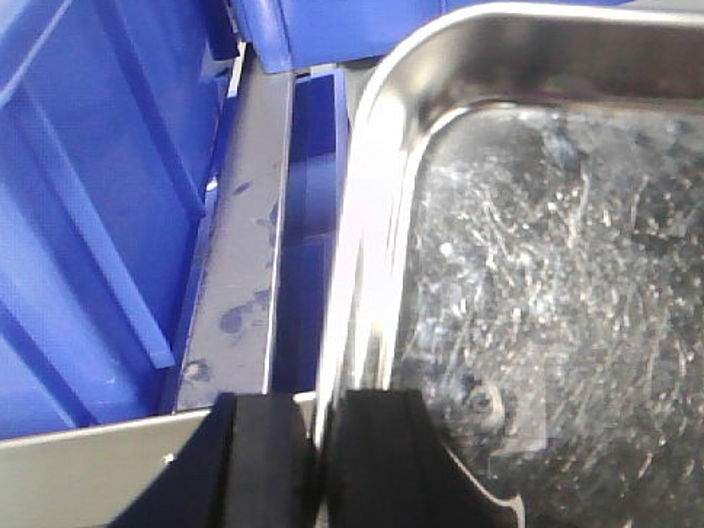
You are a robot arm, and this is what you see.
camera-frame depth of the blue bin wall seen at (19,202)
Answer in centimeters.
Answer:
Roughly 22.6cm from the viewpoint.
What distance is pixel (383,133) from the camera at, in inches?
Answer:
Pixel (383,133) sits about 7.6in away.
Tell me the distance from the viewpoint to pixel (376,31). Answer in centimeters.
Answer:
About 44.9cm from the camera.
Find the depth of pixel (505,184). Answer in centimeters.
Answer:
15.9cm, roughly.
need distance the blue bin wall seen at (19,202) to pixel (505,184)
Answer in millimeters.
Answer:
approx 155mm
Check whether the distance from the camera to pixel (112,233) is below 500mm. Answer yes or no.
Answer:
yes
